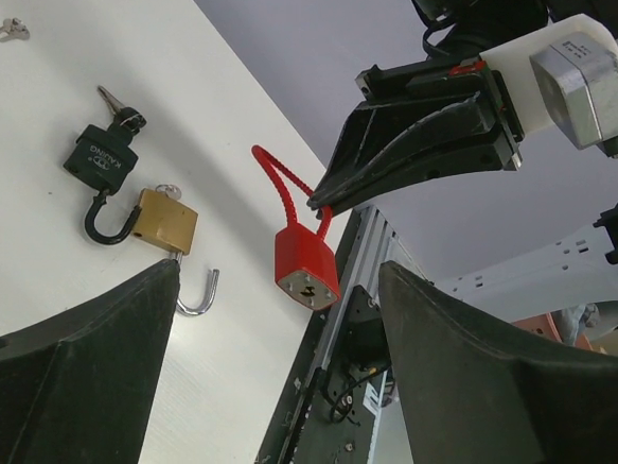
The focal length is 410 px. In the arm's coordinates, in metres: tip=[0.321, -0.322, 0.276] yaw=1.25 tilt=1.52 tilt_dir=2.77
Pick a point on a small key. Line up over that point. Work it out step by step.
Small key: pixel (14, 28)
Where the gripper would land: (24, 385)
Offset right in the picture ~ -0.121 m
Offset up in the picture ~ 0.313 m
Picture right, in the arm's axes = (cos(yaw), sin(yaw)) = (cos(1.25), sin(1.25)) = (0.315, 0.949)
Picture up, in the arm's axes = (-sin(yaw), cos(yaw)) = (-0.949, 0.315)
Move = offset right * picture right + offset up * picture up = -0.121 * (0.315, 0.949) + 0.313 * (-0.949, 0.315) = (-0.335, -0.016) m
New position = tip + move = (0.321, -0.322) + (-0.335, -0.016) = (-0.014, -0.338) m
Length of the move = sqrt((-0.335)**2 + (-0.016)**2) = 0.335 m
Already lined up (within 0.02 m)? 0.335 >= 0.02, so no
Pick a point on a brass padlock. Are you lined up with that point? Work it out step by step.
Brass padlock: pixel (168, 222)
Where the gripper would land: (24, 385)
Offset right in the picture ~ 0.074 m
Offset up in the picture ~ 0.169 m
Picture right, in the arm's axes = (cos(yaw), sin(yaw)) = (cos(1.25), sin(1.25)) = (0.315, 0.949)
Picture up, in the arm's axes = (-sin(yaw), cos(yaw)) = (-0.949, 0.315)
Move = offset right * picture right + offset up * picture up = 0.074 * (0.315, 0.949) + 0.169 * (-0.949, 0.315) = (-0.137, 0.123) m
New position = tip + move = (0.321, -0.322) + (-0.137, 0.123) = (0.184, -0.199) m
Length of the move = sqrt((-0.137)**2 + 0.123**2) = 0.184 m
Lined up (within 0.02 m)? 0.184 >= 0.02, so no
